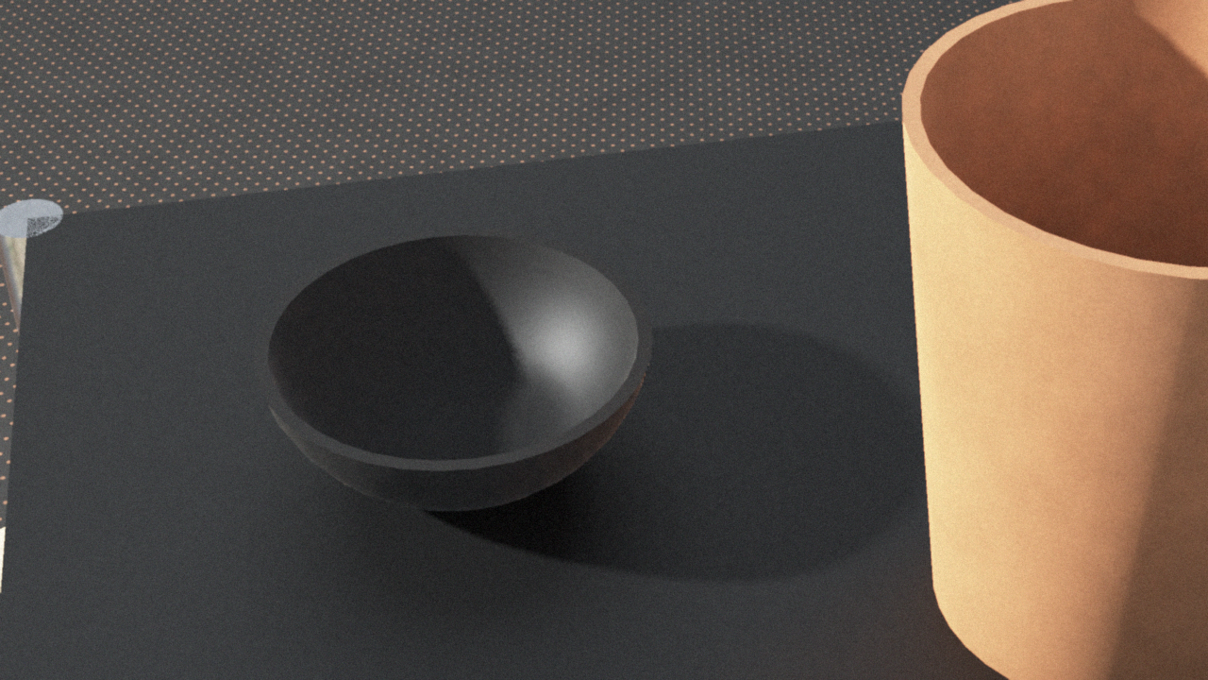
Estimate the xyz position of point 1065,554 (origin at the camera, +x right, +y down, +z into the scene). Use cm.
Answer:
(7.9, 3.7, 35.0)

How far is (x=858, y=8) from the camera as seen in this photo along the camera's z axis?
106.85 inches

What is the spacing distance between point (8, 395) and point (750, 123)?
937mm

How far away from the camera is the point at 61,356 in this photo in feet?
1.523

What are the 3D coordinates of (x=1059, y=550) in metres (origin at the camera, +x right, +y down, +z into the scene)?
(0.078, 0.036, 0.350)

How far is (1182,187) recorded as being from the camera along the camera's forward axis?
0.385 metres

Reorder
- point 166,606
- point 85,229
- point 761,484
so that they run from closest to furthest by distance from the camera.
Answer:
point 166,606
point 761,484
point 85,229

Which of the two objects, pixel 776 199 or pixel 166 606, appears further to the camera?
pixel 776 199

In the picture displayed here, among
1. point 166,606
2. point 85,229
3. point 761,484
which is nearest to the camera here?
point 166,606

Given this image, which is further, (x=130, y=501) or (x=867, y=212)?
(x=867, y=212)

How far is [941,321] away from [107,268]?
0.231 meters

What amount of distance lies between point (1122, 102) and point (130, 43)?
2.423 meters

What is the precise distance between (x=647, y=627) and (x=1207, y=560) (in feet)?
0.349

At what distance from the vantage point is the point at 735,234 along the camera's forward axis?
1.635 feet

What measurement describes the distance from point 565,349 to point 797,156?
111 mm

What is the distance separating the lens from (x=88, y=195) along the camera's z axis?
2.386 metres

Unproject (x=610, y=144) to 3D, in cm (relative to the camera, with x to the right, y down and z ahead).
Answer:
(0.7, -23.5, 245.7)

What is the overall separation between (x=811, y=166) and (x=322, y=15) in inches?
89.59

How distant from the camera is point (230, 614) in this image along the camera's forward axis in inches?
15.67

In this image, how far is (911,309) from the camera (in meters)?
0.473

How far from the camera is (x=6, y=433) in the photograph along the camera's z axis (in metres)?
2.043

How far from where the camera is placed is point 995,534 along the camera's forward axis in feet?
1.176
